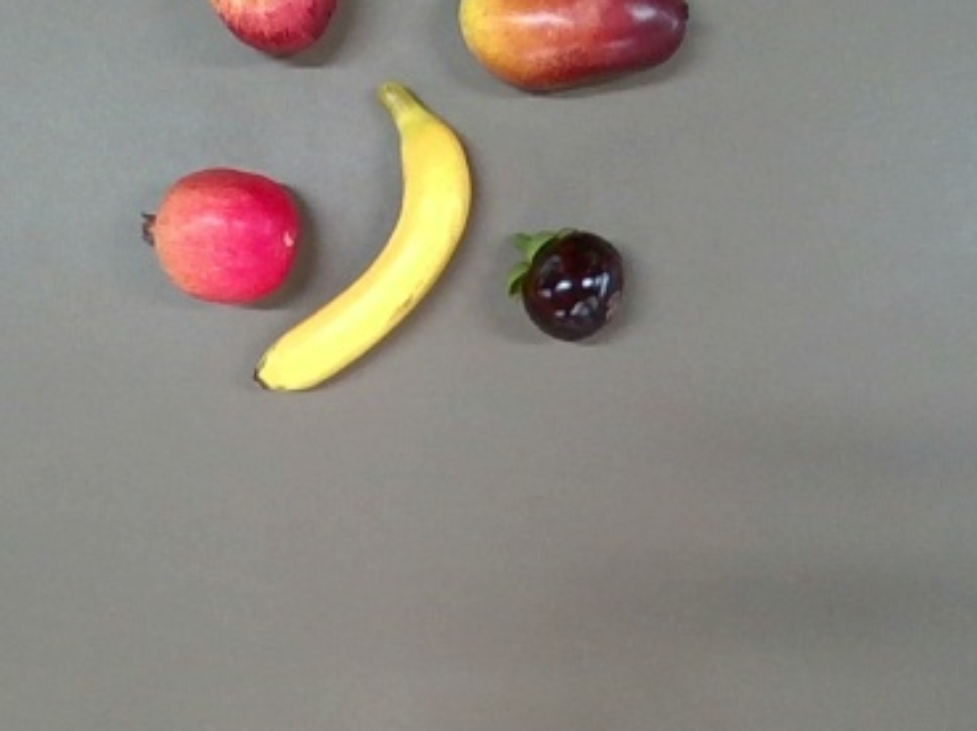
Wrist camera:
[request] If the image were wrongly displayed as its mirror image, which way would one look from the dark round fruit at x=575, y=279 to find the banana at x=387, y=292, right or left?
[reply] right
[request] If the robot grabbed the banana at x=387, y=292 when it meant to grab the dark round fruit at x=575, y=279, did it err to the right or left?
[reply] left
